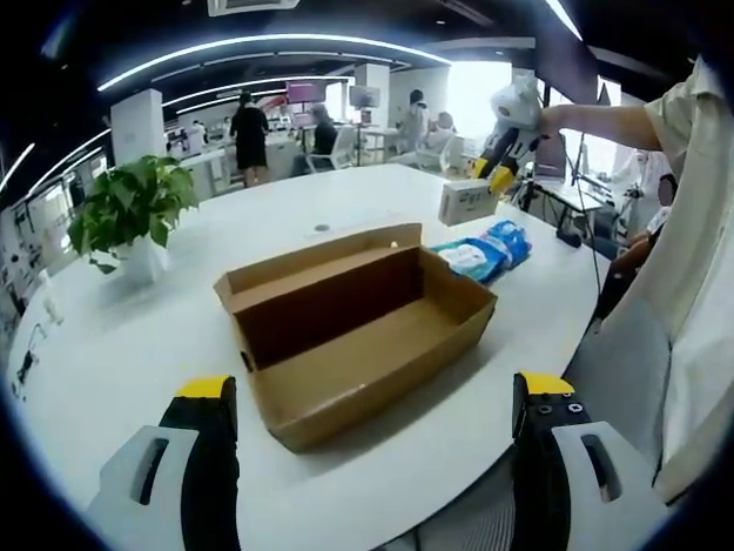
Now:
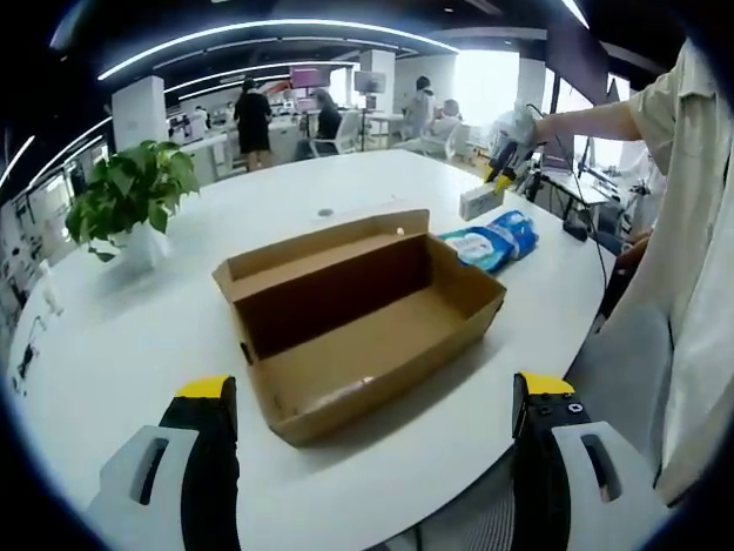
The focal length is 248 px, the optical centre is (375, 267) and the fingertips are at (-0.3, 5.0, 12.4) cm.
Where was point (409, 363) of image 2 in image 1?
[400, 370]
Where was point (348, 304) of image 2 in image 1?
[344, 315]
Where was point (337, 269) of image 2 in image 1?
[333, 282]
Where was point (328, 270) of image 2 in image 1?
[324, 283]
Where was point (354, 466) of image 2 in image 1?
[353, 470]
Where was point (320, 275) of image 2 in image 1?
[316, 288]
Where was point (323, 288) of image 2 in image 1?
[319, 300]
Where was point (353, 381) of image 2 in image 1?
[349, 388]
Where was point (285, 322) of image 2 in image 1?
[284, 333]
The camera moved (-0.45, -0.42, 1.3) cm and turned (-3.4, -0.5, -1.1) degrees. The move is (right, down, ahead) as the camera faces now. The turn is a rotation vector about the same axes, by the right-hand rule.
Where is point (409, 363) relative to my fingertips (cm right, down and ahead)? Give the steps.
In image 1: (400, 370)
Lens distortion: small
Without the rotation = (400, 370) rotated by (3.4, 0.5, 1.1) degrees = (400, 354)
Disparity in x = 400 - 409 = -9 px, too small to triangulate
Depth by eye ≈ 20.9 cm
Right of the camera ≈ 3.0 cm
Down from the camera ≈ 8.6 cm
From the fingertips = (right, down, depth) - fingertips = (3.0, 8.6, 20.9) - (-0.3, 5.0, 12.4) = (3.3, 3.6, 8.5) cm
If I closed now, would that point be between the fingertips? no
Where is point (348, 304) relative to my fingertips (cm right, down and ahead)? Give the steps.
In image 1: (344, 315)
Lens distortion: small
Without the rotation = (344, 315) rotated by (3.4, 0.5, 1.1) degrees = (346, 299)
Disparity in y = 299 - 304 = -5 px, too small to triangulate
Depth by eye ≈ 34.6 cm
Right of the camera = (x - centre x) * depth / focal length = (348 - 375) * 34.6 / 248 = -3.8 cm
Down from the camera = (y - centre y) * depth / focal length = (304 - 267) * 34.6 / 248 = 5.2 cm
From the fingertips = (right, down, depth) - fingertips = (-3.8, 5.2, 34.6) - (-0.3, 5.0, 12.4) = (-3.5, 0.2, 22.2) cm
If I closed now, would that point be between the fingertips? no
